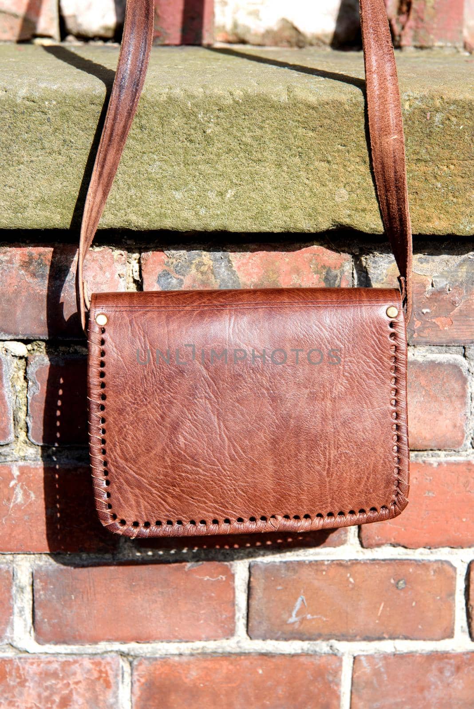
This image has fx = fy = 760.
I'd like the real length of the weathered brick at [246, 268], please. [mm] Roughly is fine. Just the number. -> 216
Quick check: width of the bag flap at [247, 410], in mm? Roughly is fine. Just the number. -> 296
At what distance from the camera does the bag flap at [247, 410] appear, in mm? Roughly is fine. Just the number. -> 720
